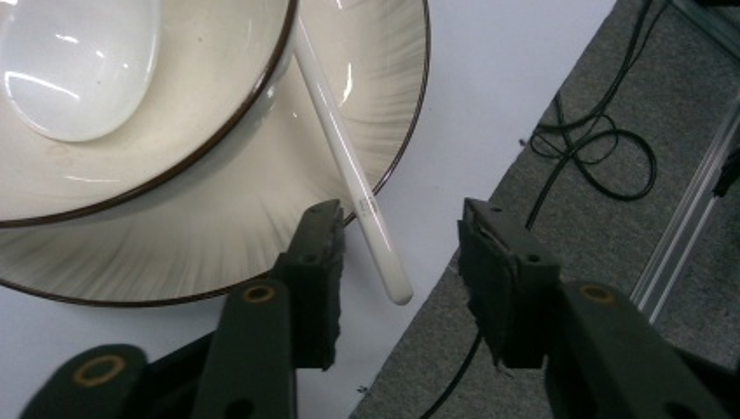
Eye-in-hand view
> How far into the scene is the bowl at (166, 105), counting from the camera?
12.7 cm
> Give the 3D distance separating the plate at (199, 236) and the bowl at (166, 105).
4.6 cm
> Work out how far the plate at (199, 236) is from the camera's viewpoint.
13.1 cm
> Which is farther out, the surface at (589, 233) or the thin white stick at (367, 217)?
the surface at (589, 233)
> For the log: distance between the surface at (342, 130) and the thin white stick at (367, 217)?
3.0 cm
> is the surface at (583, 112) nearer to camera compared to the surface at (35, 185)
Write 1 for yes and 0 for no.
0
